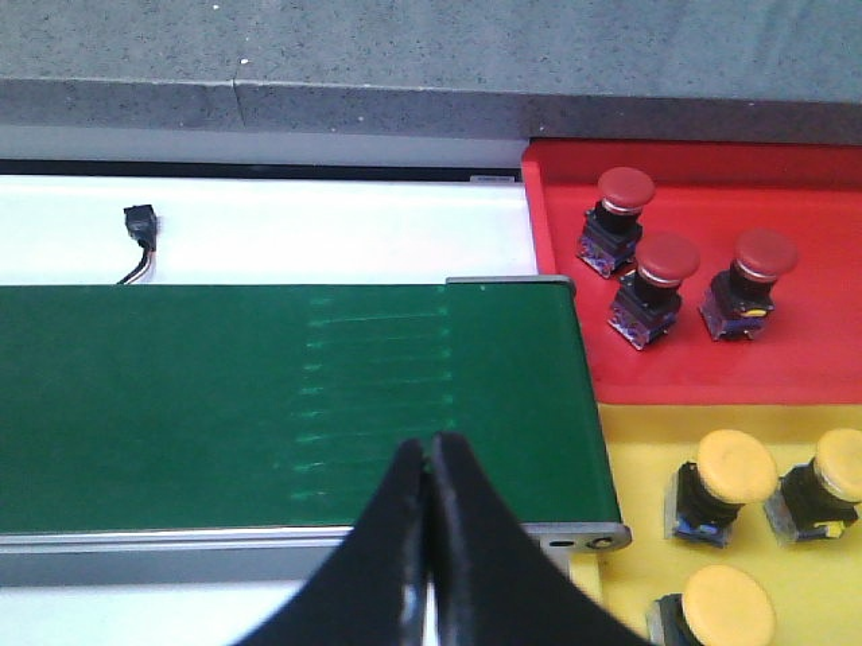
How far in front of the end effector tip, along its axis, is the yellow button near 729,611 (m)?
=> 0.118 m.
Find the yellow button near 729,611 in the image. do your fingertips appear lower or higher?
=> Higher.
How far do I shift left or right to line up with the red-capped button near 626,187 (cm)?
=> Right 12.8 cm.
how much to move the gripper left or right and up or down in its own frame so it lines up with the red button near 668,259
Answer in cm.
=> Right 14.1 cm and down 4.3 cm.
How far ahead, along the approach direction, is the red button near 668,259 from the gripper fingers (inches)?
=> 11.5 in.
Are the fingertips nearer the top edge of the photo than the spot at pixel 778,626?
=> Yes.
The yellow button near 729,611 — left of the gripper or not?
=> No.
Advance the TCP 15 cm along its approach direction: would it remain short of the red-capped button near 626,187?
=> Yes.
